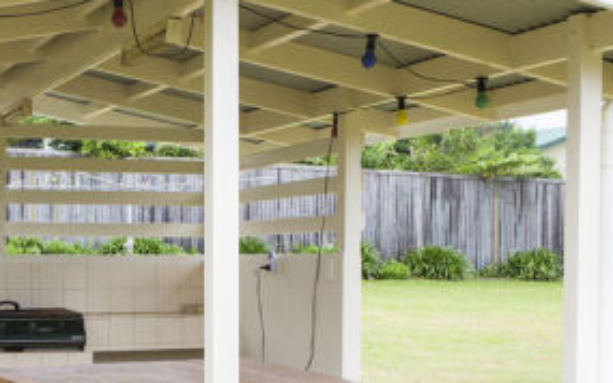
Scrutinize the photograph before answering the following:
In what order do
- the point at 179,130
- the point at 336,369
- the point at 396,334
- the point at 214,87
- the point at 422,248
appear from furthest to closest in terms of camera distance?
the point at 422,248, the point at 396,334, the point at 179,130, the point at 336,369, the point at 214,87

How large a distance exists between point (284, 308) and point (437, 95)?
66.1 inches

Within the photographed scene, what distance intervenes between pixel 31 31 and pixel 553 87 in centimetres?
254

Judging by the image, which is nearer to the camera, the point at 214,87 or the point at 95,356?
the point at 214,87

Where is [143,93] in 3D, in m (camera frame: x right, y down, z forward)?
(-1.04, -0.62, 7.94)

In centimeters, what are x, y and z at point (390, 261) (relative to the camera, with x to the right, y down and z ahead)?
(135, 114, 2066)

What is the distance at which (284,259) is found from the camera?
7.68 m

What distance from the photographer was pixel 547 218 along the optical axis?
2205cm

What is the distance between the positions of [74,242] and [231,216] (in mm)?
13169

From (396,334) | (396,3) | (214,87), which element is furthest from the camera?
(396,334)

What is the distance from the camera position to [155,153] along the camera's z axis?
64.8 feet

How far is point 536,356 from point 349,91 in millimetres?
8524

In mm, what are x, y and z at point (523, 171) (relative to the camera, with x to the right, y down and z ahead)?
(3900, -354, 23318)

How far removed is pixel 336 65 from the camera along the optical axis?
21.3 feet

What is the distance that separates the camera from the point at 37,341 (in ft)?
24.1

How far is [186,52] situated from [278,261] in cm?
156

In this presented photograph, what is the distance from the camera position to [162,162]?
8483 millimetres

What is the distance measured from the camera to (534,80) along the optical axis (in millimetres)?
6506

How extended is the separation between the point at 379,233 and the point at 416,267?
857 millimetres

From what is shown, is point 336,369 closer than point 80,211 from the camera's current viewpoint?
Yes

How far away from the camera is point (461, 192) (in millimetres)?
21276

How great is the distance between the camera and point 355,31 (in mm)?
5746

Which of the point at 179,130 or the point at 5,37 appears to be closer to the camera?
the point at 5,37
